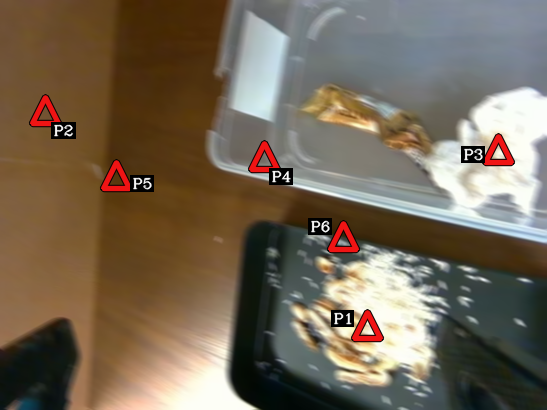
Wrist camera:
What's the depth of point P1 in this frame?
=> 33.4 cm
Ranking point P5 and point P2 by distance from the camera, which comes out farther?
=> point P5
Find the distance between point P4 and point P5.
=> 27.1 cm
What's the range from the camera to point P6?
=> 35.6 cm
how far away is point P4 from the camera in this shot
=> 36.3 cm
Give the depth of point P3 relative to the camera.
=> 25.5 cm
